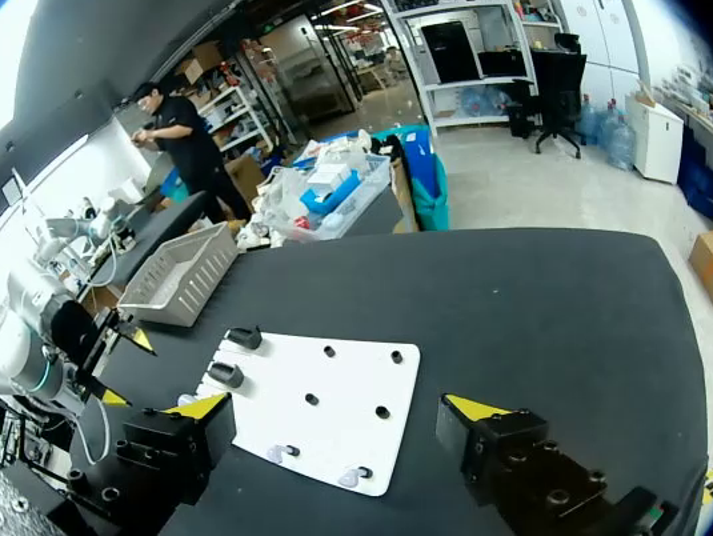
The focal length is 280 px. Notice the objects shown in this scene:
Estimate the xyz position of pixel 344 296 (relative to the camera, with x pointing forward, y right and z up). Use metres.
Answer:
(0.386, -0.016, -0.039)

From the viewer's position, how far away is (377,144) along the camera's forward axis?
1.143 m

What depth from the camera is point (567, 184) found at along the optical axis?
153.0 centimetres

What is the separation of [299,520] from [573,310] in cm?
36.4

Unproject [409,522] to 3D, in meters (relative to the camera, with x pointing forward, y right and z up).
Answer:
(0.161, 0.051, -0.211)

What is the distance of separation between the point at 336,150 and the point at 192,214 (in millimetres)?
902

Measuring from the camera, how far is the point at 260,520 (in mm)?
189

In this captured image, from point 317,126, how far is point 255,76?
2140 mm

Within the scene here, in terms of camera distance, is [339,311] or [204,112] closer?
[339,311]

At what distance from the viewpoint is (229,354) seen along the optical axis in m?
0.372

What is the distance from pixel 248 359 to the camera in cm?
35.2

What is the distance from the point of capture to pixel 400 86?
428.6 cm

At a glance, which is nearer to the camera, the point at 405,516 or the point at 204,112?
the point at 405,516

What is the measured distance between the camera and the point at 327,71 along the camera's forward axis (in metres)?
4.321

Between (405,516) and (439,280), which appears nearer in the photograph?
(405,516)

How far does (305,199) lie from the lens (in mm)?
843

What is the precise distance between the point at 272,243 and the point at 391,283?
2.319 feet

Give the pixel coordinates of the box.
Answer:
(177, 279)
